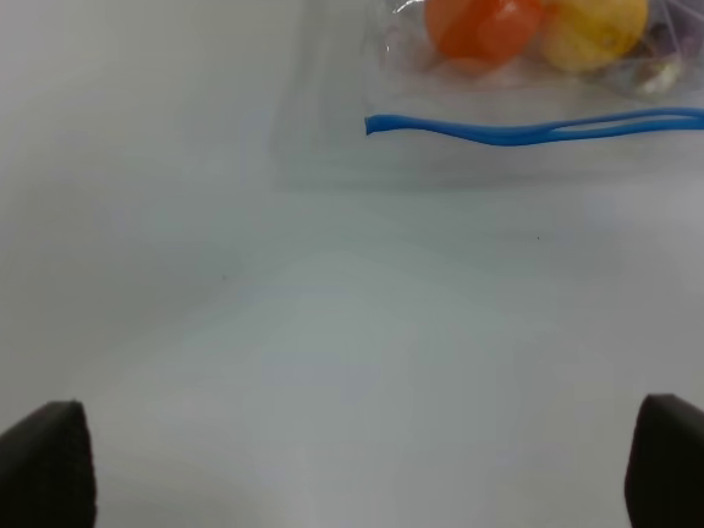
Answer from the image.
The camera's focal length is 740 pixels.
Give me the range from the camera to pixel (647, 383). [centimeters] 40.2
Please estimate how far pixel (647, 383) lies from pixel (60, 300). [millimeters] 313
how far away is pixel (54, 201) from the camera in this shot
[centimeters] 40.8
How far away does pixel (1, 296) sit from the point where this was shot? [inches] 15.3
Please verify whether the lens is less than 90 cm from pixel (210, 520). yep
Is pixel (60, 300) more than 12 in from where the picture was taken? yep
